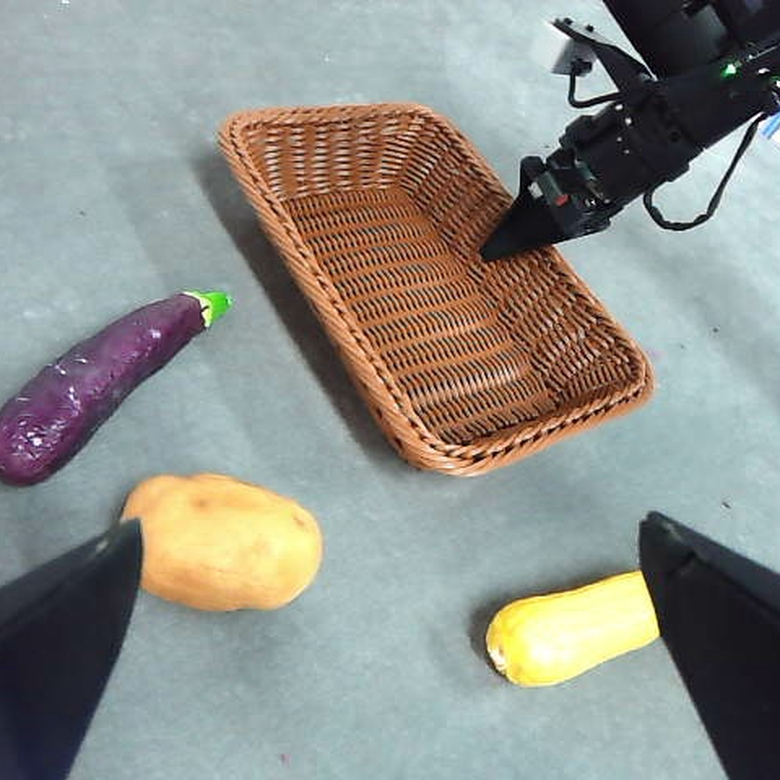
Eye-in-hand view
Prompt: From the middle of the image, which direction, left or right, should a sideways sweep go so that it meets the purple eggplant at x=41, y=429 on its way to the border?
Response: left

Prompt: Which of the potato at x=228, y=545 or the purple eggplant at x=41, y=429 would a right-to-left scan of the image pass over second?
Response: the purple eggplant

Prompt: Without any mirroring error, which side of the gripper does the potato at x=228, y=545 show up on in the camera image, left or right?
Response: left

